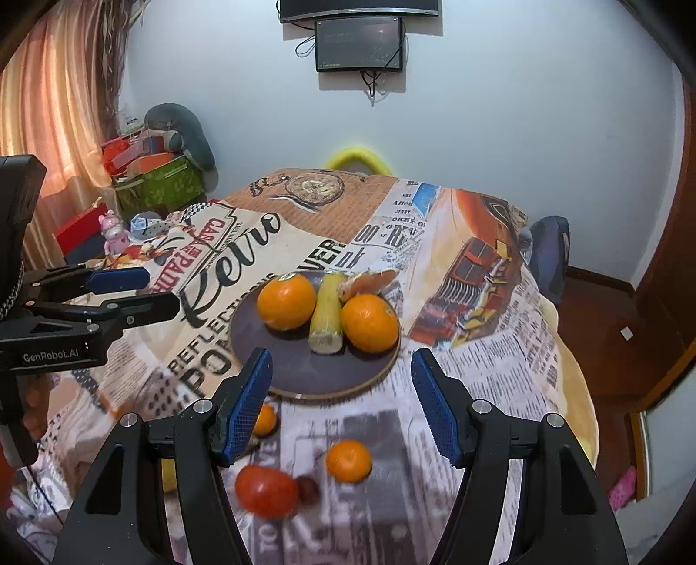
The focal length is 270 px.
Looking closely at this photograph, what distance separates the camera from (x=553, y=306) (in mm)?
388

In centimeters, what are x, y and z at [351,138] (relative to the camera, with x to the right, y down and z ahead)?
(5.4, -73.6, 118.5)

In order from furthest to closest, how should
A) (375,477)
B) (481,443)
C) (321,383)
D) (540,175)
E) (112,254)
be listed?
(540,175), (112,254), (321,383), (375,477), (481,443)

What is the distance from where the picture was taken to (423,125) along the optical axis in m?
1.05

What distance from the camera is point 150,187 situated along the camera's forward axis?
3.620 ft

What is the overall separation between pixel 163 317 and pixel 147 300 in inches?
0.67

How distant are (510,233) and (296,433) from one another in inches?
19.93

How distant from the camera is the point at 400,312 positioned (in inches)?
12.91

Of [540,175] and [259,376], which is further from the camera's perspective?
[540,175]

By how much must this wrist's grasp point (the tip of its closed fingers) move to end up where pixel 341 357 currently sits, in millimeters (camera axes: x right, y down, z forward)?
(0, 38, 152)

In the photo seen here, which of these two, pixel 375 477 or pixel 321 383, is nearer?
pixel 375 477

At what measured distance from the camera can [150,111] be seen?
3.599 feet

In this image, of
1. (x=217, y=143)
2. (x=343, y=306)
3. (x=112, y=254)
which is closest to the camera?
(x=343, y=306)

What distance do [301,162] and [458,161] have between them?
2.655 ft

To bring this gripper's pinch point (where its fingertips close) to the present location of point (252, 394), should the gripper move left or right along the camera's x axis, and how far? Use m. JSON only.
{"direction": "left", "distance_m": 0.033}

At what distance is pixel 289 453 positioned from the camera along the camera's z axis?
20.1 centimetres

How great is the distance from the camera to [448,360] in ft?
0.89

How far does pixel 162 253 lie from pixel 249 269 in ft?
0.59

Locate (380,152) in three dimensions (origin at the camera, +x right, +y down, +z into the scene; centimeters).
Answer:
(19.7, -66.5, 119.3)

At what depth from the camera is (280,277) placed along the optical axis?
11.37 inches

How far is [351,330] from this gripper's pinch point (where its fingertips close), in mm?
134

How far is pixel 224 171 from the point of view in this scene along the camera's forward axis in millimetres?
1441

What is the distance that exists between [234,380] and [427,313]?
278mm

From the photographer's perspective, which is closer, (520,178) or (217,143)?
(520,178)

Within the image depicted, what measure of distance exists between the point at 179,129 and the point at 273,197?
1223 mm

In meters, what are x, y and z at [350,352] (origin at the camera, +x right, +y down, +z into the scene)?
(0.011, 0.070, 0.287)

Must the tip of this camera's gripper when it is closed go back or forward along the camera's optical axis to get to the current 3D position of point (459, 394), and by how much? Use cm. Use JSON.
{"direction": "back", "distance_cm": 4.7}
